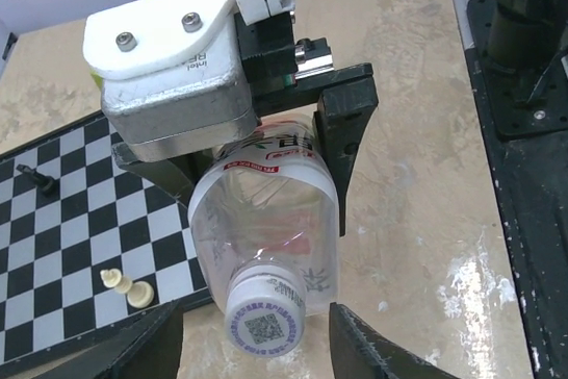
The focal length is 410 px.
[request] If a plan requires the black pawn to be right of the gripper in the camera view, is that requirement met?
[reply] No
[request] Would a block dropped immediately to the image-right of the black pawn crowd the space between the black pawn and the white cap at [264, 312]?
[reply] Yes
